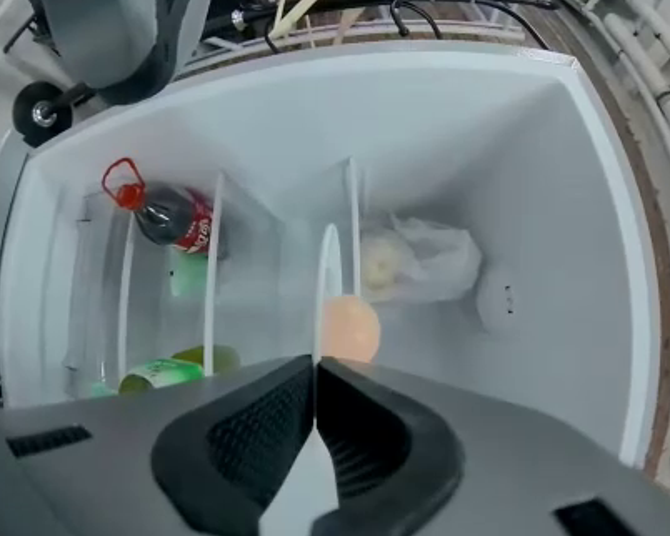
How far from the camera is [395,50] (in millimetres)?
176

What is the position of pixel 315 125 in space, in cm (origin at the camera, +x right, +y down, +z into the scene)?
(-2.1, -16.1, 25.8)

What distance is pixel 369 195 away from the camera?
45.3 cm

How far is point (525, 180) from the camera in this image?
252 millimetres

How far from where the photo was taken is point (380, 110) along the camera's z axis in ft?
0.771

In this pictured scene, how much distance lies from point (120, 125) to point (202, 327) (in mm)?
483

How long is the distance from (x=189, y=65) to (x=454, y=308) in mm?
1389

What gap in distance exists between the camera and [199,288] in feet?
1.903

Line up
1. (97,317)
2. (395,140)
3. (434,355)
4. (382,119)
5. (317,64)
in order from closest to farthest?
1. (317,64)
2. (382,119)
3. (395,140)
4. (97,317)
5. (434,355)

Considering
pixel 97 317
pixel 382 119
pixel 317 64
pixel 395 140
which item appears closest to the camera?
pixel 317 64

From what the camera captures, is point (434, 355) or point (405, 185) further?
point (434, 355)

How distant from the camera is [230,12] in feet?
1.338

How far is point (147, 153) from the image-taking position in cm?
27.7

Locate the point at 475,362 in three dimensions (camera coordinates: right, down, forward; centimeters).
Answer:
(25.0, 17.2, 41.4)

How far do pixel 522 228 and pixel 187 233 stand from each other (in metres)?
0.499

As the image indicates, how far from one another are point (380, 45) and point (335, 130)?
10.7cm

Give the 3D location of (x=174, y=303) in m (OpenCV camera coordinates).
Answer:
(-0.413, 0.101, 0.585)

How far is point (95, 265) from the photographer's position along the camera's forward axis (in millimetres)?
349

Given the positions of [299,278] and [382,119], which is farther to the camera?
[299,278]

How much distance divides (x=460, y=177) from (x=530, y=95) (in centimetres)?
18.9

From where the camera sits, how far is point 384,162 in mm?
338

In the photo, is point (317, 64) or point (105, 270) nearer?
point (317, 64)

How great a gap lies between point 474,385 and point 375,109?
1.561ft
